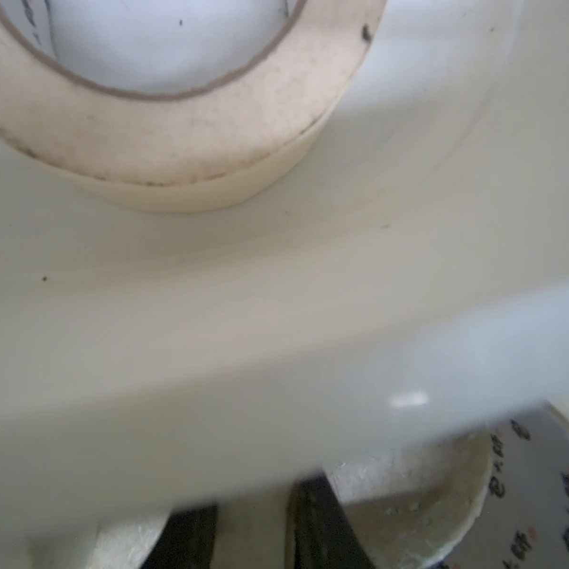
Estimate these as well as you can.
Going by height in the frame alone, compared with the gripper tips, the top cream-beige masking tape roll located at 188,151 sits higher.
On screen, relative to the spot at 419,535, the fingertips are higher.
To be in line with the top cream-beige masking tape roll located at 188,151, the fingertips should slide 1.6cm to the left.
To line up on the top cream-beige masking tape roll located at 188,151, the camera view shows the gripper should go up.
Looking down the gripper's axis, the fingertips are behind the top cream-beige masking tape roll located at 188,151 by 1.3cm.
